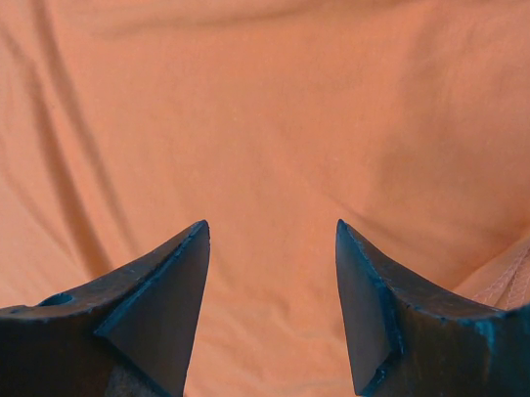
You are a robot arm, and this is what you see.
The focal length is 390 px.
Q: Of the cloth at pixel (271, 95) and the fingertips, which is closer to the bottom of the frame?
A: the fingertips
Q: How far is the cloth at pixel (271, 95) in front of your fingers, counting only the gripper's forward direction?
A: 11.3 cm
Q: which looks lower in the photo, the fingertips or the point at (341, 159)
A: the fingertips
